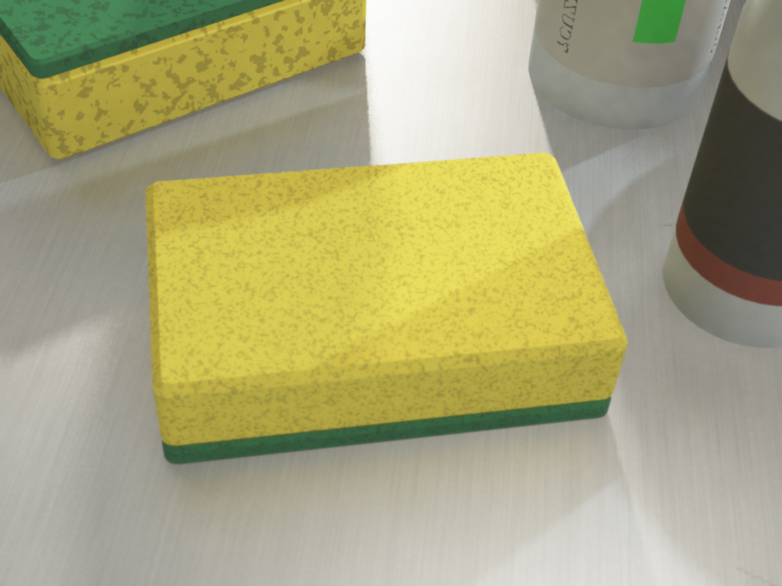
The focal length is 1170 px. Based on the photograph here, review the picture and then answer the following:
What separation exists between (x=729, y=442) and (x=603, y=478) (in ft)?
0.103

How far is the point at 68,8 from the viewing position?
1.008 feet

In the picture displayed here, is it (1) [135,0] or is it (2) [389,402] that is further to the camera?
(1) [135,0]

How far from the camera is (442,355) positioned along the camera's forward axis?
0.791ft

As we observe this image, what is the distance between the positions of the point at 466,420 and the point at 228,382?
5.5 cm

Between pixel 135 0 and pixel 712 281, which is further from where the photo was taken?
pixel 135 0

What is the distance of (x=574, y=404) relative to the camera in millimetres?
259

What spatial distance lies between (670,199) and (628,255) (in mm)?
26

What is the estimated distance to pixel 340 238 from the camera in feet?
0.863

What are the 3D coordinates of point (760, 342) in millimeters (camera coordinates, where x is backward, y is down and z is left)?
(-280, 12, -89)

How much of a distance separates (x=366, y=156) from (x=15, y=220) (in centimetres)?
9.5

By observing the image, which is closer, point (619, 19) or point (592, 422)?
point (592, 422)

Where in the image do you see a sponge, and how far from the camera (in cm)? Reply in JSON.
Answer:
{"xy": [373, 306], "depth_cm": 24.9}

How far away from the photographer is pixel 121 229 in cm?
29.9

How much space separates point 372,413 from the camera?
0.248 m

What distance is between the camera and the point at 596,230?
307 mm

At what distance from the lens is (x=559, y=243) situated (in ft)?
0.870

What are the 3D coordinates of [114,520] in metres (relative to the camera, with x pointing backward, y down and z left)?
(-0.241, 0.047, 0.057)
